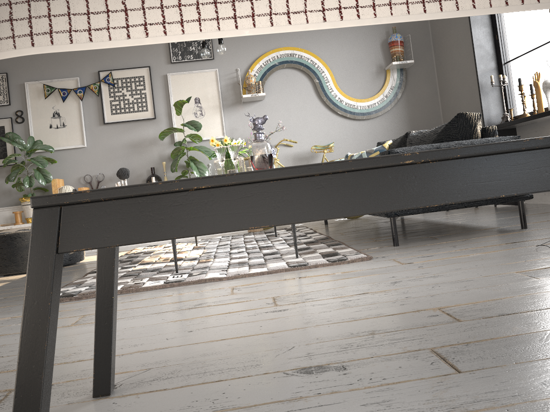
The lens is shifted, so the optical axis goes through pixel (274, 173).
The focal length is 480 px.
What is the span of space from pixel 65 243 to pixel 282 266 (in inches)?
72.3

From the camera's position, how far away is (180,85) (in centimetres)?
543

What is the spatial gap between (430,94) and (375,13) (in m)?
5.45

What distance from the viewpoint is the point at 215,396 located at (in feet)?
3.32

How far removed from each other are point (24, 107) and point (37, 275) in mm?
5273

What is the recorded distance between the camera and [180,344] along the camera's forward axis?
142 cm

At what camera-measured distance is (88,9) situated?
552 mm

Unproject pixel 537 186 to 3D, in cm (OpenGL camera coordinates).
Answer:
(43, -2, -79)

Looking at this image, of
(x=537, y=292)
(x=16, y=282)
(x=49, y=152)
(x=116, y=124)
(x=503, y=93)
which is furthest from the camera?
(x=116, y=124)

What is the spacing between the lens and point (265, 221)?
74cm

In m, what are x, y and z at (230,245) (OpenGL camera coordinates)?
(-0.37, -0.59, -3.92)

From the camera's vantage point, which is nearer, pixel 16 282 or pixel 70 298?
pixel 70 298

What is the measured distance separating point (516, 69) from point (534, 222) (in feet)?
7.32

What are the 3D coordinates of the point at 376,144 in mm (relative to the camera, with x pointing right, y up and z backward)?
(1195, 349, -5609)

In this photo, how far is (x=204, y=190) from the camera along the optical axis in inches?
29.3

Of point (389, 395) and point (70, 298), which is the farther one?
point (70, 298)

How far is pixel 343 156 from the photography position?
219 inches

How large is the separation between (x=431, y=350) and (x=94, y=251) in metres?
4.69

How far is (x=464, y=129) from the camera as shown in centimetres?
316

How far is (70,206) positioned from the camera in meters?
0.73

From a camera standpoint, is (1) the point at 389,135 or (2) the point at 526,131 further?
(1) the point at 389,135

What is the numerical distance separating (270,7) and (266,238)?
142 inches

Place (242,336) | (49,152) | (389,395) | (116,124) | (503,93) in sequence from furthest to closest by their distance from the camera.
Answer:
(116,124) > (49,152) > (503,93) > (242,336) > (389,395)
